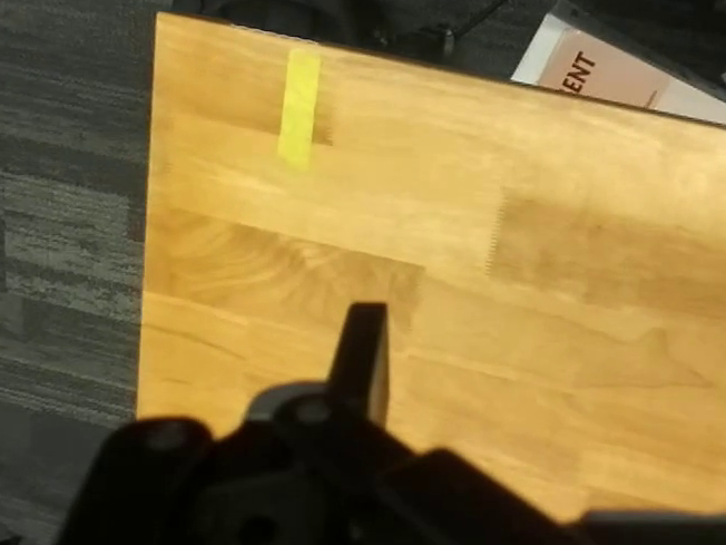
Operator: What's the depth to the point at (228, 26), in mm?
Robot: 614 mm
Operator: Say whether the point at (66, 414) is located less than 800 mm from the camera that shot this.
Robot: no
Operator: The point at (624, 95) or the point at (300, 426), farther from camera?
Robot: the point at (624, 95)
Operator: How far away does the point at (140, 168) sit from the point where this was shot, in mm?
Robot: 1612 mm
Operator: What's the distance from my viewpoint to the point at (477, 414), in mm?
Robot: 660 mm
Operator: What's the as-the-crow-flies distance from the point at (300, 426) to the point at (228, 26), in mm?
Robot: 549 mm
